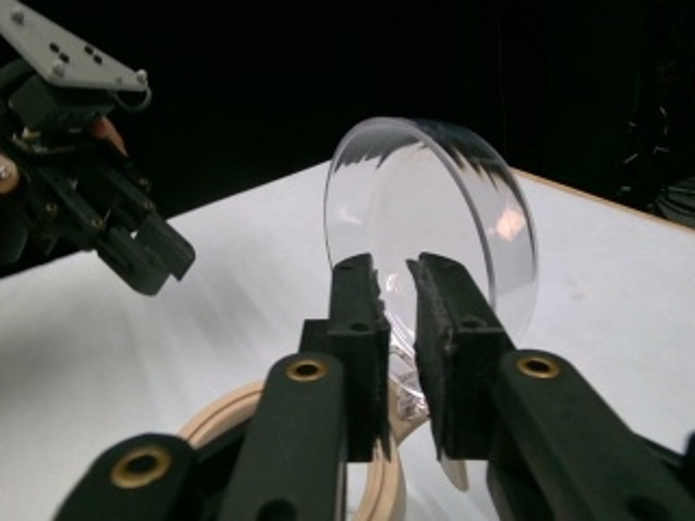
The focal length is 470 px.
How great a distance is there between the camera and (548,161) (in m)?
1.545

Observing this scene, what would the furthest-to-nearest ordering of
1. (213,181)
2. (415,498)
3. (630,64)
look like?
(630,64) > (213,181) > (415,498)

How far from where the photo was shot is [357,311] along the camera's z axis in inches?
3.15

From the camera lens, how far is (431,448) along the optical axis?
0.795ft

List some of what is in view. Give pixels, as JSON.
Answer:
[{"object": "lid", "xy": [439, 218]}]

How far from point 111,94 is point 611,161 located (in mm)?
1567

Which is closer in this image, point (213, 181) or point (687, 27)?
point (213, 181)

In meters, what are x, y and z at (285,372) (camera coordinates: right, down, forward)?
(-0.009, 0.016, 0.067)

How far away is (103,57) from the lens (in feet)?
0.898

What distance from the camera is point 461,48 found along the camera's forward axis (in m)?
1.359

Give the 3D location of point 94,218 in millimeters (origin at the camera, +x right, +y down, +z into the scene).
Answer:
(-135, -23, 254)

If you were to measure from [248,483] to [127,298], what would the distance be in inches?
15.50

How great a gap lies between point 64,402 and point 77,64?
209 mm

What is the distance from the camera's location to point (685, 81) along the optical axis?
1519 millimetres

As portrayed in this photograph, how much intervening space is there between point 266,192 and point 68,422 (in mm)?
315

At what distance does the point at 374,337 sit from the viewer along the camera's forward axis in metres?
0.073

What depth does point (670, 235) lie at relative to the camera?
1.186 feet

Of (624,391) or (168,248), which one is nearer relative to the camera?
(624,391)
